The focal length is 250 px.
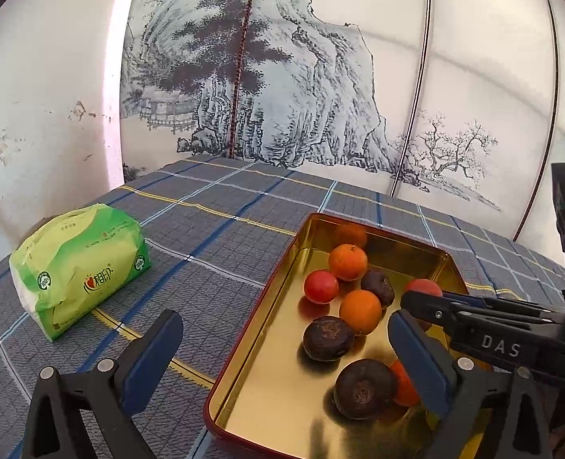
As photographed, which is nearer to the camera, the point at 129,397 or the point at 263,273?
the point at 129,397

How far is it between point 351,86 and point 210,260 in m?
0.571

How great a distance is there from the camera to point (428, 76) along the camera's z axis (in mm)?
484

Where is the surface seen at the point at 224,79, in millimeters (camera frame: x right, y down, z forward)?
(-167, -432, 600)

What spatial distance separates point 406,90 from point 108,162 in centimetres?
109.5

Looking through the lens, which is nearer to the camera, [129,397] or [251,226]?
[129,397]

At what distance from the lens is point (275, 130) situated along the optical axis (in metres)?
0.654

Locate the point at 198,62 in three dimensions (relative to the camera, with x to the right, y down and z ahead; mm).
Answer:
(-252, -500, 582)

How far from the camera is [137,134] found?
2.402ft

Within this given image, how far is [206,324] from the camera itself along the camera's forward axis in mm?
180

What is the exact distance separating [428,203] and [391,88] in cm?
34.9

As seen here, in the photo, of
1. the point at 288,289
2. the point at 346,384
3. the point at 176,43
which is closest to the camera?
the point at 346,384

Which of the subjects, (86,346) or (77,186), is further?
(77,186)

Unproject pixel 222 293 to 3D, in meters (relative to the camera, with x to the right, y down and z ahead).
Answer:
(-0.055, 0.057, 0.213)

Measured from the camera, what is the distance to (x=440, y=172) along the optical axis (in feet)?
1.925

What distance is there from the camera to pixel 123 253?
0.600 ft

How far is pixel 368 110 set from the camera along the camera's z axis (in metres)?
0.576

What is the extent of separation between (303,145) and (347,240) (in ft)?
1.511

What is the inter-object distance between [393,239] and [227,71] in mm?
636

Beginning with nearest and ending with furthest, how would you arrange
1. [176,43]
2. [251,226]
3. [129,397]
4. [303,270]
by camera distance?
1. [129,397]
2. [303,270]
3. [251,226]
4. [176,43]

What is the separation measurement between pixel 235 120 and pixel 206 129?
102 mm

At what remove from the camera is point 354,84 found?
55.1 cm

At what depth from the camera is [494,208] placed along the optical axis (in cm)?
55.0
